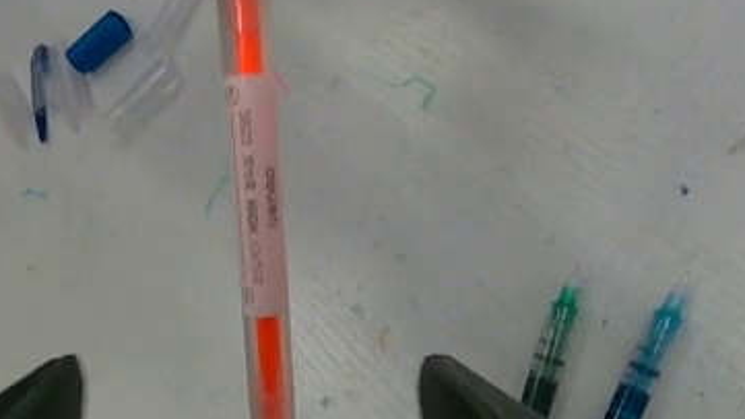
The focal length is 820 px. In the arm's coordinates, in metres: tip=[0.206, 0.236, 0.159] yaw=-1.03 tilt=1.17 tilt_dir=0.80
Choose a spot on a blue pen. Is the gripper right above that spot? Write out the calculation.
Blue pen: pixel (628, 401)
Where the gripper would land: (476, 369)
Gap right in the image ≈ 0.048 m
Gap up in the image ≈ -0.011 m
Image right, in the arm's axes = (cos(yaw), sin(yaw)) = (cos(-1.03), sin(-1.03)) = (0.515, -0.857)
Image up, in the arm's axes = (-sin(yaw), cos(yaw)) = (0.857, 0.515)
Move = gap right × image right + gap up × image up = 0.048 × (0.515, -0.857) + (-0.011) × (0.857, 0.515) = (0.015, -0.047) m
New position = tip + move = (0.206, 0.236) + (0.015, -0.047) = (0.221, 0.189) m
Length of the move = √(0.015² + (-0.047)²) = 0.049 m
Lined up (within 0.02 m)? 0.049 ≥ 0.02, so no
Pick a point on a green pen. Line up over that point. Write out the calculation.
Green pen: pixel (545, 366)
Where the gripper would land: (476, 369)
Gap right in the image ≈ 0.025 m
Gap up in the image ≈ 0.000 m
Image right, in the arm's axes = (cos(yaw), sin(yaw)) = (cos(-1.03), sin(-1.03)) = (0.515, -0.857)
Image up, in the arm's axes = (-sin(yaw), cos(yaw)) = (0.857, 0.515)
Move = gap right × image right + gap up × image up = 0.025 × (0.515, -0.857) + 0.000 × (0.857, 0.515) = (0.013, -0.021) m
New position = tip + move = (0.206, 0.236) + (0.013, -0.021) = (0.219, 0.215) m
Length of the move = √(0.013² + (-0.021)²) = 0.025 m
Lined up before the move (within 0.02 m)? 0.025 ≥ 0.02, so no
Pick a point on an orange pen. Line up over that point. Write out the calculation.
Orange pen: pixel (252, 81)
Where the gripper would land: (476, 369)
Gap right in the image ≈ 0.008 m (measured in the arm's xy plane; from this camera angle, the point appears left of the landing spot)
Gap up in the image ≈ 0.043 m
Image right, in the arm's axes = (cos(yaw), sin(yaw)) = (cos(-1.03), sin(-1.03)) = (0.515, -0.857)
Image up, in the arm's axes = (-sin(yaw), cos(yaw)) = (0.857, 0.515)
Move = gap right × image right + gap up × image up = 0.008 × (0.515, -0.857) + 0.043 × (0.857, 0.515) = (0.041, 0.015) m
New position = tip + move = (0.206, 0.236) + (0.041, 0.015) = (0.247, 0.251) m
Length of the move = √(0.041² + 0.015²) = 0.044 m
Lined up before the move (within 0.02 m)? 0.044 ≥ 0.02, so no
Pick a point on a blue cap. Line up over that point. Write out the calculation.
Blue cap: pixel (106, 36)
Where the gripper would land: (476, 369)
Gap right in the image ≈ -0.161 m
Gap up in the image ≈ 0.157 m
Image right, in the arm's axes = (cos(yaw), sin(yaw)) = (cos(-1.03), sin(-1.03)) = (0.515, -0.857)
Image up, in the arm's axes = (-sin(yaw), cos(yaw)) = (0.857, 0.515)
Move = gap right × image right + gap up × image up = -0.161 × (0.515, -0.857) + 0.157 × (0.857, 0.515) = (0.052, 0.219) m
New position = tip + move = (0.206, 0.236) + (0.052, 0.219) = (0.258, 0.455) m
Length of the move = √(0.052² + 0.219²) = 0.225 m
Lined up before the move (within 0.02 m)? 0.225 ≥ 0.02, so no
